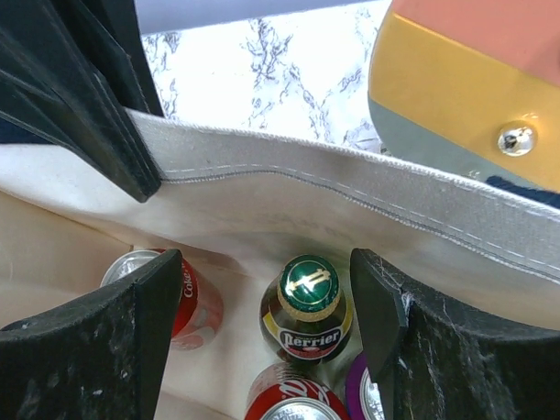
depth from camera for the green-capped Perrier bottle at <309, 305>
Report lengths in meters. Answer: 0.149m
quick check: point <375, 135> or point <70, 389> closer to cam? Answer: Point <70, 389>
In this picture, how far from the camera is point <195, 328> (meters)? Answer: 0.255m
